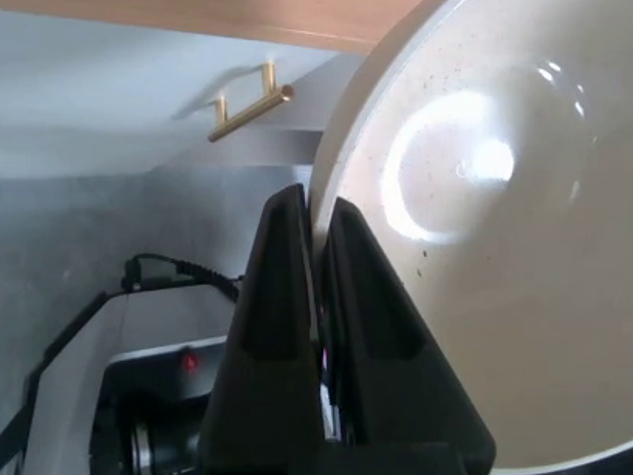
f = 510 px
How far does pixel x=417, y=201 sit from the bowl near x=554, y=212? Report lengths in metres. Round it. 0.05 m
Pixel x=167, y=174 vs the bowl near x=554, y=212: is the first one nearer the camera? no
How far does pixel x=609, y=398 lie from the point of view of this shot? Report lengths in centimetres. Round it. 16 cm
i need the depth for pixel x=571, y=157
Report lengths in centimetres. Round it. 16 cm
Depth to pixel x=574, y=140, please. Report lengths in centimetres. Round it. 16 cm
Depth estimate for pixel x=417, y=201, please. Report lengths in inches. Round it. 6 in
